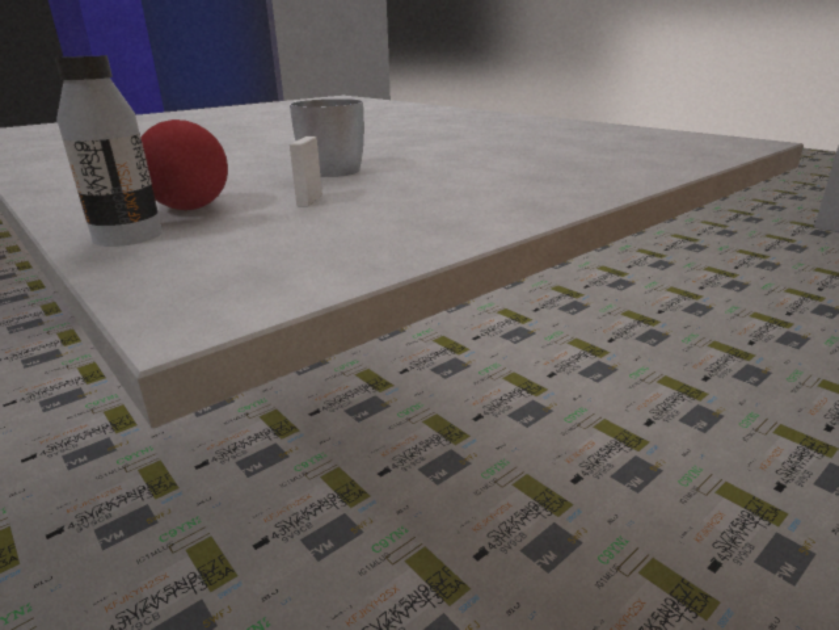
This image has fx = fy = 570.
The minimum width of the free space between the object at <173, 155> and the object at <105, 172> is 15 mm.
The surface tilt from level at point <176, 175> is 89°.
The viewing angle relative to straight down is 64°.
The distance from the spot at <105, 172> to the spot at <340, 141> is 235 mm.
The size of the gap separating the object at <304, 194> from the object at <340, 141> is 64 mm.
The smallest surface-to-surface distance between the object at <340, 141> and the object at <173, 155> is 98 mm.
